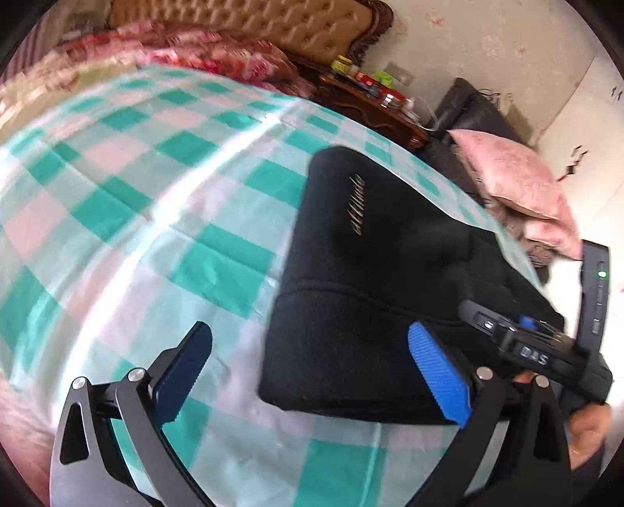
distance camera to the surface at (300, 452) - 10 centimetres
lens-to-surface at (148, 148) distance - 18 centimetres
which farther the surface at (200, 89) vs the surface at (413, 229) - The surface at (200, 89)
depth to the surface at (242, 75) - 64 centimetres
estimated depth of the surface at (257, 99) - 38 centimetres
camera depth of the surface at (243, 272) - 16 centimetres
